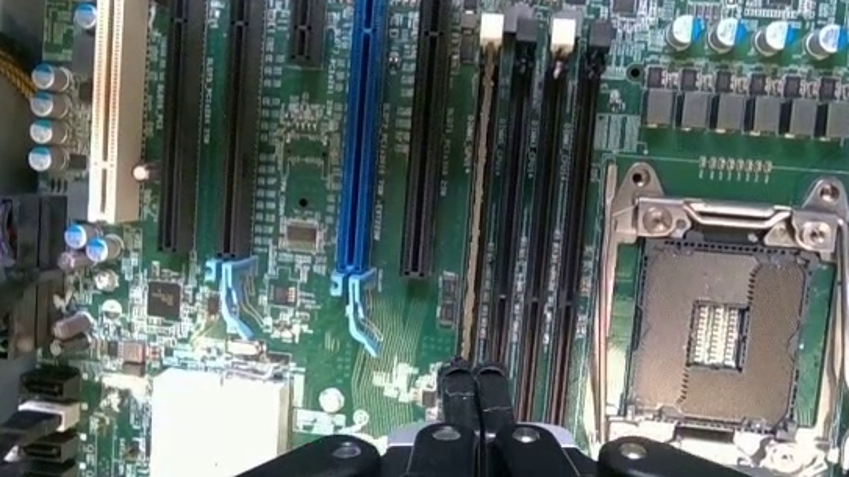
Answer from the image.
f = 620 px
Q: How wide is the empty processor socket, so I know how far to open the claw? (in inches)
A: ~1.9 inches
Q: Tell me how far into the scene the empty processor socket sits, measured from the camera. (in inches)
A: ~7.5 inches
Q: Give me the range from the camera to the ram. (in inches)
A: ~7.7 inches
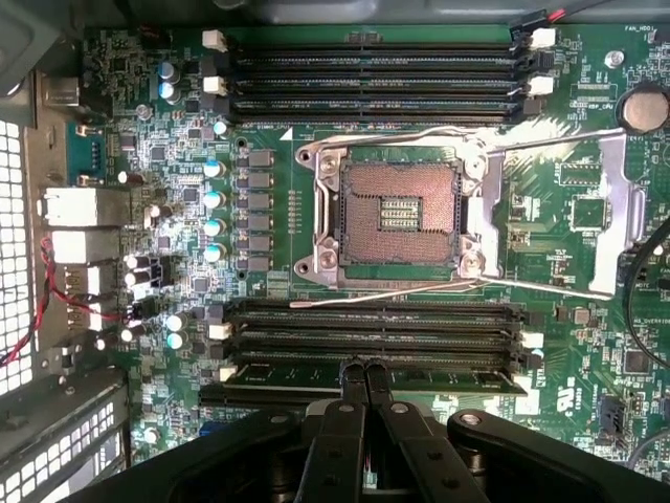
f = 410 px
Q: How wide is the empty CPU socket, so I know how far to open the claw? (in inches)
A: ~2.2 inches
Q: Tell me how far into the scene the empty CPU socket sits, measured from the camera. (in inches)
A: ~8.0 inches
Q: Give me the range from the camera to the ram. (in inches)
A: ~7.9 inches
